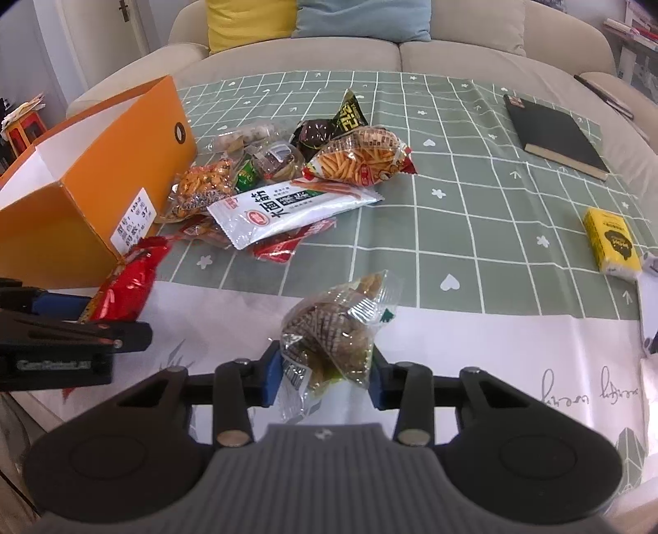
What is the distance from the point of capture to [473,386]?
0.077m

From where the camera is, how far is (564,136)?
1.040ft

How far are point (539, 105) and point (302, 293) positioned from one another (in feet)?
1.774

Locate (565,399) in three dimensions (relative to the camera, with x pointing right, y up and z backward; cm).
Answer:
(15.7, -8.0, -14.3)

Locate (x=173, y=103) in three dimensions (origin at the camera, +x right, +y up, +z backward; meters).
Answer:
(-0.172, 0.198, -0.282)

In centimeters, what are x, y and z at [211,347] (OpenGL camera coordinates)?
(-7.6, -4.8, -19.5)

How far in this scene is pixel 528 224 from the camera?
0.233m

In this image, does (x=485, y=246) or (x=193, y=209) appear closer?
(x=485, y=246)

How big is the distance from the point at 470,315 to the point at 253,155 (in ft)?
0.725

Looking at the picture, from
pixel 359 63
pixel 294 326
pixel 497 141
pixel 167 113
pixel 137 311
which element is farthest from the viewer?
pixel 359 63

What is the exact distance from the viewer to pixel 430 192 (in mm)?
265

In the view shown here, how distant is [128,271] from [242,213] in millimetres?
96

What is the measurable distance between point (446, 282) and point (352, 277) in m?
0.068

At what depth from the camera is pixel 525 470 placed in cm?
3.9

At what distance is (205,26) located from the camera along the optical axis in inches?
34.88

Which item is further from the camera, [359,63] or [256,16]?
[256,16]

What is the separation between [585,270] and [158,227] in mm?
403

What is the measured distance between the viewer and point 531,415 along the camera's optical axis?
0.056 m

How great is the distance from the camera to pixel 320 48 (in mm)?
643

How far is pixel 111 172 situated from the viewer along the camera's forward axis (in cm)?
19.6

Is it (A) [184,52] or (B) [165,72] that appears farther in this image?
(A) [184,52]

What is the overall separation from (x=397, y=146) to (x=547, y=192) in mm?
186

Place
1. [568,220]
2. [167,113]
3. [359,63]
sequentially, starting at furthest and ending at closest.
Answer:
[359,63]
[167,113]
[568,220]
